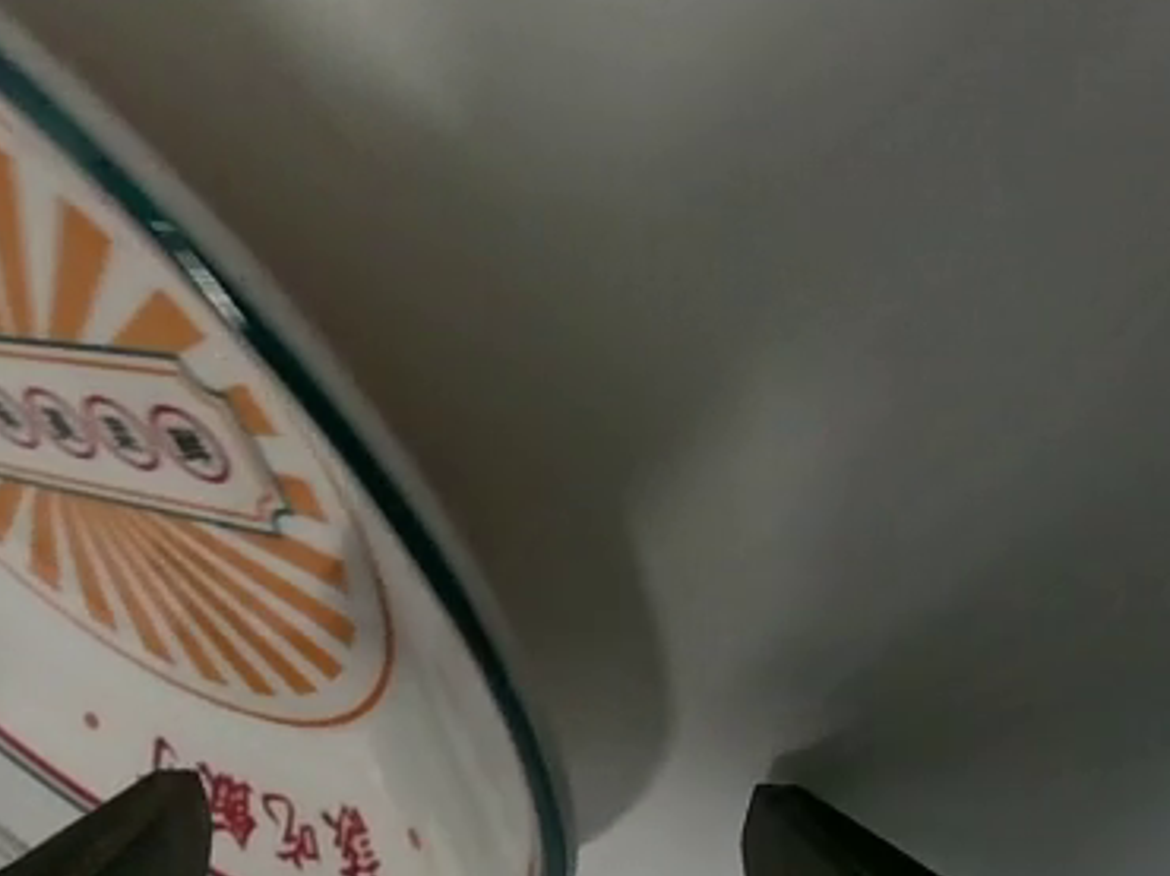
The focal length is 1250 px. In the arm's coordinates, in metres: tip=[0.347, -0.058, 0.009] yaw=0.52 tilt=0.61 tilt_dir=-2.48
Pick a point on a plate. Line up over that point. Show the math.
Plate: at (112, 564)
Going straight down, the gripper lands at: (565, 681)
Error right in the image ~ -0.081 m
Error up in the image ~ -0.024 m (as if seen from straight overhead; perspective puts the point's pixel above the landing spot)
Image right, in the arm's axes = (cos(yaw), sin(yaw)) = (cos(0.52), sin(0.52)) = (0.868, 0.497)
Image up, in the arm's axes = (-sin(yaw), cos(yaw)) = (-0.497, 0.868)
Move = error right * image right + error up * image up = -0.081 * (0.868, 0.497) + (-0.024) * (-0.497, 0.868) = (-0.058, -0.061) m
New position = tip + move = (0.347, -0.058) + (-0.058, -0.061) = (0.289, -0.119) m
Distance to move = sqrt((-0.058)**2 + (-0.061)**2) = 0.084 m
Already lined up (within 0.02 m)? 0.084 >= 0.02, so no
